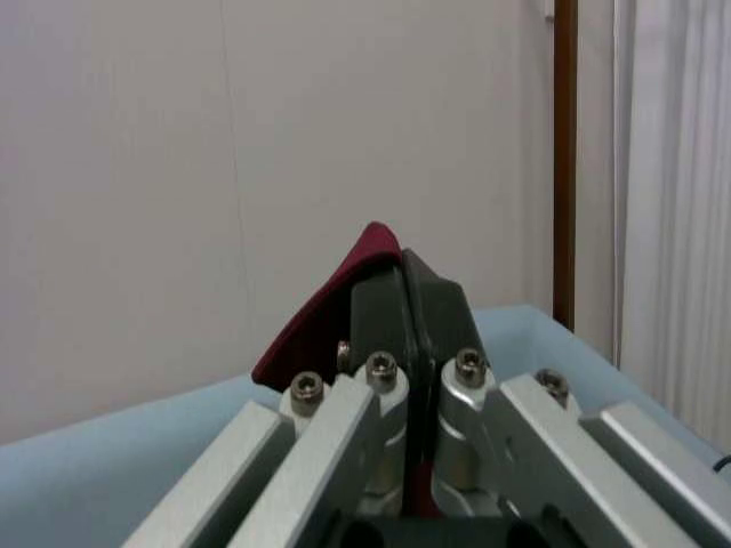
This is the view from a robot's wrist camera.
> Which is further into the scene, the point at x=323, y=148 or the point at x=160, y=271?
the point at x=323, y=148
> At what distance from the camera does the point at x=541, y=188 appear?
about 101.3 cm
> Hey, which is nearer the camera, the point at x=363, y=298 or the point at x=470, y=30?
the point at x=363, y=298
> distance from camera to the point at x=336, y=186?
about 74.9 cm
> Quick one: depth of the point at x=271, y=34?
about 66.0 cm
> Please give distance of the point at x=470, y=30 from the point at x=271, y=34.
about 46.9 cm
> Between the point at x=323, y=148 and the point at x=541, y=188, what's the distance?
about 63.7 cm
